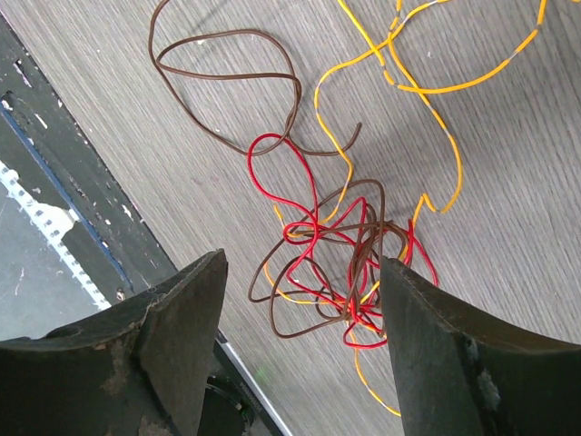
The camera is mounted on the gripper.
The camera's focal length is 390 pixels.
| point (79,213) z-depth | 33.6 centimetres |
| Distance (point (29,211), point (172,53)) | 23.1 centimetres |
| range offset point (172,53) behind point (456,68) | 5.8 centimetres |
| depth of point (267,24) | 19.9 centimetres |
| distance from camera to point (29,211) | 36.3 centimetres |
